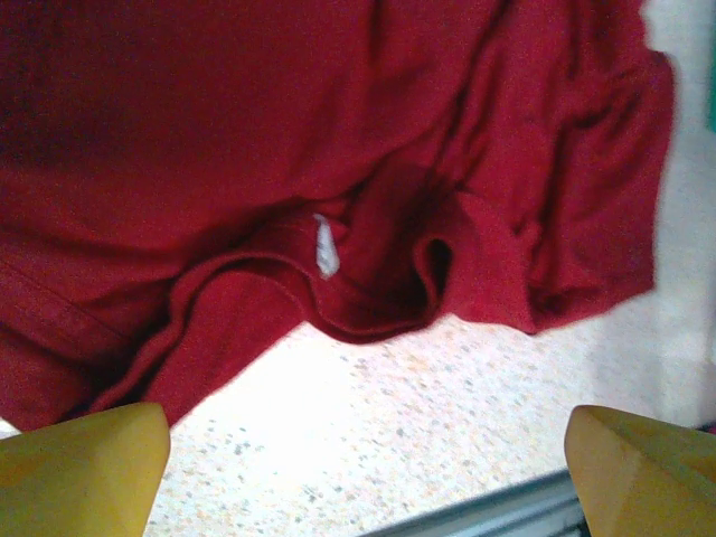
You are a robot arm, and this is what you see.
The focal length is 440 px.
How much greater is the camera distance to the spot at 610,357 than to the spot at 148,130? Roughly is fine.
23cm
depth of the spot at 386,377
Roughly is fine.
25cm
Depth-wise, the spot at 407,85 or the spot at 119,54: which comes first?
the spot at 119,54
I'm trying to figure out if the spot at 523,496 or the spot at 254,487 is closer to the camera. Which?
the spot at 254,487
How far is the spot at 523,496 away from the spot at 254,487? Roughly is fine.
24cm
